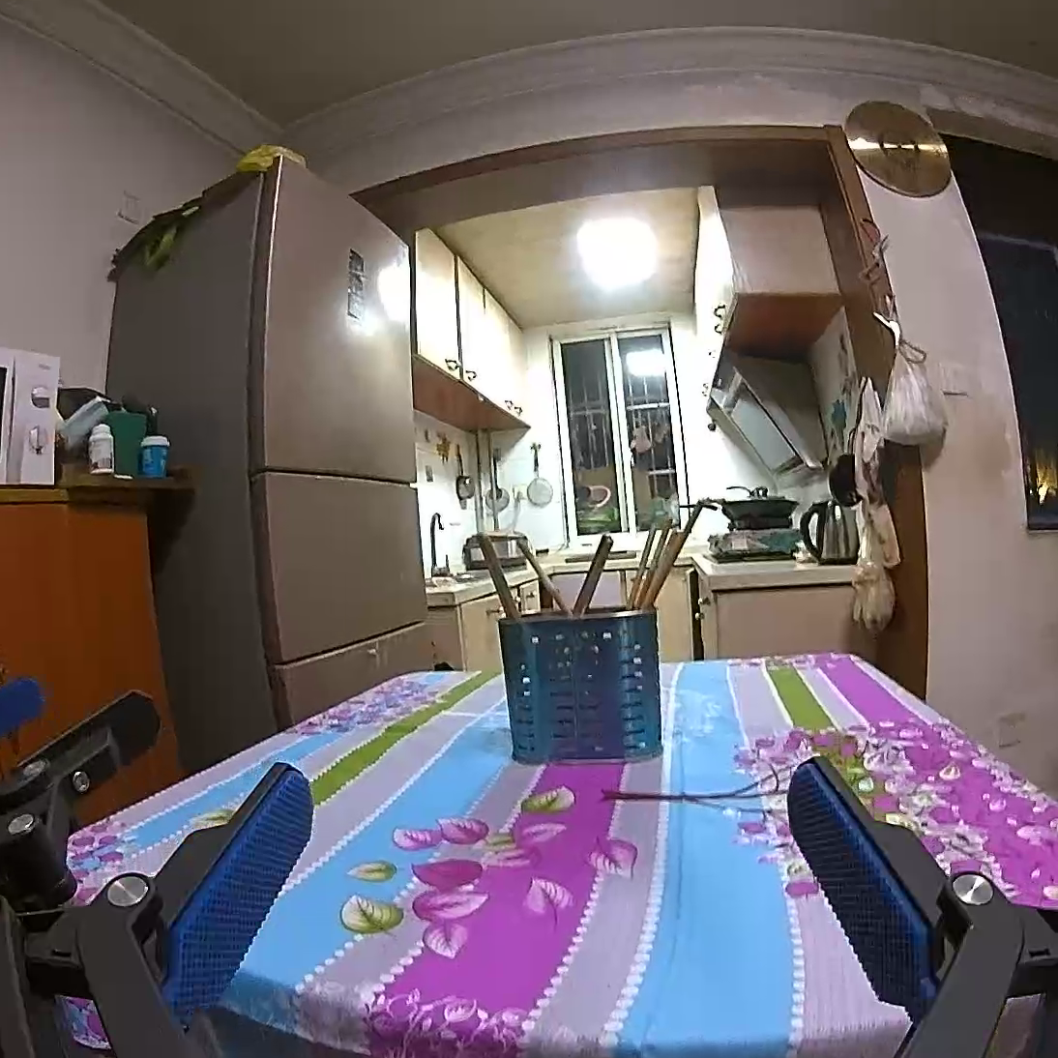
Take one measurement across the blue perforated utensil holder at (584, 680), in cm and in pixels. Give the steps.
Real span ~ 14.5 cm
Opposite edges: (506, 690), (660, 683)
Apparent span = sqrt((660 - 506)**2 + (690 - 683)**2) = 154 px
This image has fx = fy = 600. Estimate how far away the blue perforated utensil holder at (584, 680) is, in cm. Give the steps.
Depth = focal length * real span / apparent span = 600 * 14.5 / 154 = 56.5 cm
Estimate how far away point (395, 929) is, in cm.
29.3
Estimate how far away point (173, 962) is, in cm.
5.9
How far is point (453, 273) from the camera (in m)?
2.42
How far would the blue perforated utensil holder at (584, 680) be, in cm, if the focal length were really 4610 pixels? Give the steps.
Depth = focal length * real span / apparent span = 4610 * 14.5 / 154 = 434.1 cm
